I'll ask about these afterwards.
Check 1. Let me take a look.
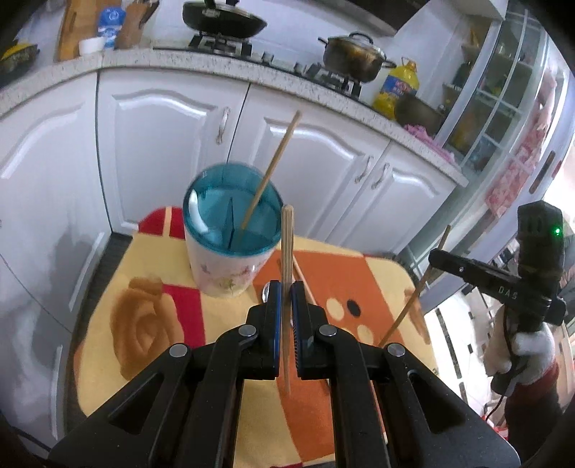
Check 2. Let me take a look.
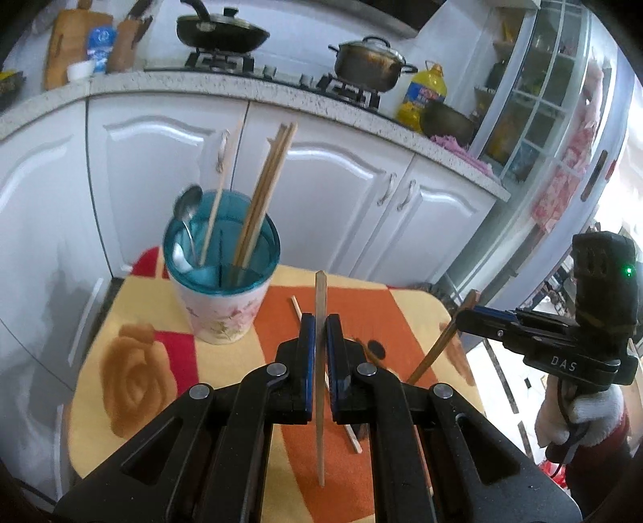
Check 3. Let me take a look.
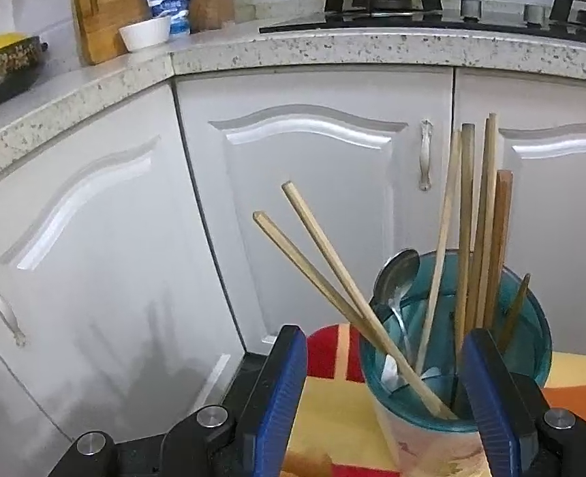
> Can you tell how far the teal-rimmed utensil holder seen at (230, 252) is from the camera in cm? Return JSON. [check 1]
{"estimate_cm": 20.8}
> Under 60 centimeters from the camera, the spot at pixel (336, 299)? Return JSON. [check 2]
{"estimate": true}
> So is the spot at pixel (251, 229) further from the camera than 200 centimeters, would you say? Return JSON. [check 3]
{"estimate": false}
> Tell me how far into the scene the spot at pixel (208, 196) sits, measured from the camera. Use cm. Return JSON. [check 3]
{"estimate_cm": 76.5}
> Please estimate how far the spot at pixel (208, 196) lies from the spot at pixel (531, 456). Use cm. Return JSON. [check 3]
{"estimate_cm": 74.0}
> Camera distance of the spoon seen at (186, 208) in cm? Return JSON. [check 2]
{"estimate_cm": 22.2}
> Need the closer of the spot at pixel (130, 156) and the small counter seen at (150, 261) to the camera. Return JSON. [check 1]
{"estimate": "small counter seen at (150, 261)"}
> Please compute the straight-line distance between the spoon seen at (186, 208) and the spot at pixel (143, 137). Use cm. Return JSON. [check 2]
{"estimate_cm": 43.1}
